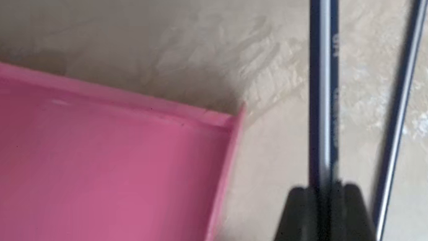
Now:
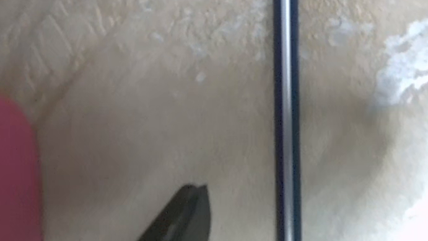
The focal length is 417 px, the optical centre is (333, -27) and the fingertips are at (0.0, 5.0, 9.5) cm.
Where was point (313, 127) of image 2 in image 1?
[399, 176]
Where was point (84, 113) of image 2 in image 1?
[271, 129]
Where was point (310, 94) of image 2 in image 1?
[401, 155]
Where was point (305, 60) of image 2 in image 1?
[404, 134]
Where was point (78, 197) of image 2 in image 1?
[250, 177]
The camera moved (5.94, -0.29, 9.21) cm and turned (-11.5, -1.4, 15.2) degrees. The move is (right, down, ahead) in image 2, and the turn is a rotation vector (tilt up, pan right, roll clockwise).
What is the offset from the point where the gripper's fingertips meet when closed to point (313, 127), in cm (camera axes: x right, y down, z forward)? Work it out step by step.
Same point in image 1: (399, 176)
Lens distortion: small
With the camera's turn undone = (399, 176) rotated by (11.5, 1.4, -15.2) degrees = (442, 59)
Disparity in x = 442 - 313 = 129 px
Pixels from centre = 442 - 333 = 109 px
Depth = (focal length * move right - pixels from centre * move ahead) / disparity = (417 * 5.94 - 109 * 9.21) / 129 = (2476.98 - 1003.89) / 129 = 1473.09 / 129 = 11.4 cm
Right of the camera ≈ -0.6 cm
Down from the camera ≈ 4.0 cm
Offset = (right, down, depth) - fingertips = (-0.6, 4.0, 11.4) - (0.0, 5.0, 9.5) = (-0.6, -1.0, 1.9) cm
Between the fingers? no
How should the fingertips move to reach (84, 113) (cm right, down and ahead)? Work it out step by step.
Same point in image 1: (271, 129)
Lens distortion: small
With the camera's turn undone = (271, 129) rotated by (11.5, 1.4, -15.2) degrees = (314, 48)
Disparity in x = 314 - 84 = 230 px
Pixels from centre = 314 - 333 = -19 px
Depth = (focal length * move right - pixels from centre * move ahead) / disparity = (417 * 5.94 - (-19) * 9.21) / 230 = (2476.98 - (-174.99)) / 230 = 2651.97 / 230 = 11.5 cm
Right of the camera ≈ -6.8 cm
Down from the camera ≈ 3.7 cm
Offset = (right, down, depth) - fingertips = (-6.8, 3.7, 11.5) - (0.0, 5.0, 9.5) = (-6.8, -1.3, 2.0) cm
Between the fingers? no
